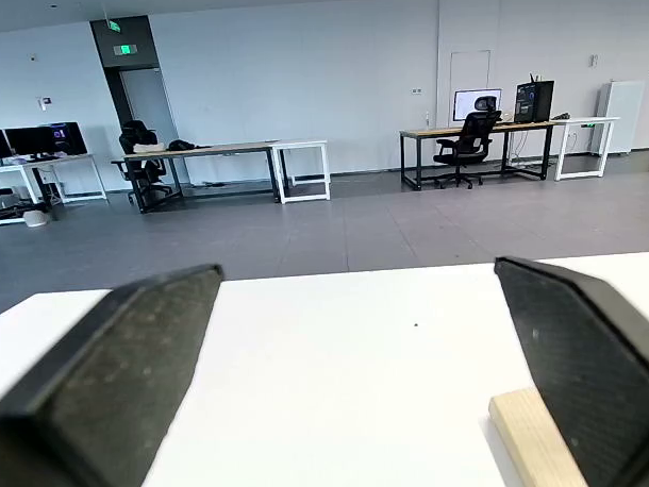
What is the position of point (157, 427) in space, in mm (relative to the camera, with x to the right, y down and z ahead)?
(-35, 39, 67)

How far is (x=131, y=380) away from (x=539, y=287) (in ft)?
0.294

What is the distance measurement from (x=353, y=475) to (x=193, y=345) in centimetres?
20.2

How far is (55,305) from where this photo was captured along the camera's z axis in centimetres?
51.7

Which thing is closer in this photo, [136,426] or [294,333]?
[136,426]

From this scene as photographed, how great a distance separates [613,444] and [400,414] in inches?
9.24

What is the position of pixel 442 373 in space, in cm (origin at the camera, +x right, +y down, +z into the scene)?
(11.1, 12.3, 29.5)

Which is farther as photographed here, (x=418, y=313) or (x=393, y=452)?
(x=418, y=313)

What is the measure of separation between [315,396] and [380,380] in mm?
62

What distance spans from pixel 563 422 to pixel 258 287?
0.442m

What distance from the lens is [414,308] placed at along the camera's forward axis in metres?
0.394

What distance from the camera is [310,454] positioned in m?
0.237

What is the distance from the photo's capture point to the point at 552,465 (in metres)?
0.189

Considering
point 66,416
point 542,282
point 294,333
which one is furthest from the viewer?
point 294,333

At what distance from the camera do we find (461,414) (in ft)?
0.827

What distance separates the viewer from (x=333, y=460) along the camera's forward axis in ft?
0.754

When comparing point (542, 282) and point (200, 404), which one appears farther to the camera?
point (200, 404)

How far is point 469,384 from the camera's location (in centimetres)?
28.0

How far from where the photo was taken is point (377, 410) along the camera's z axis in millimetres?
265

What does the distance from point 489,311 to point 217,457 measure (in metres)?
0.321

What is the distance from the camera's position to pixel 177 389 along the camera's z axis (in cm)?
7.3

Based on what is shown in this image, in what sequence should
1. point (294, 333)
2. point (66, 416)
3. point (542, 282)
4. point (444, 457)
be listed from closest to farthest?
point (66, 416)
point (542, 282)
point (444, 457)
point (294, 333)

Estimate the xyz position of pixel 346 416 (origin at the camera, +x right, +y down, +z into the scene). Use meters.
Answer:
(0.018, 0.145, 0.263)
